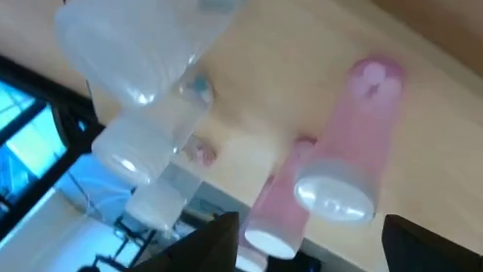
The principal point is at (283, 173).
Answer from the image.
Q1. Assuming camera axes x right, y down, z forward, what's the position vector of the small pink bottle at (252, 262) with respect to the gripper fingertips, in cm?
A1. -2.9, 3.5, 8.3

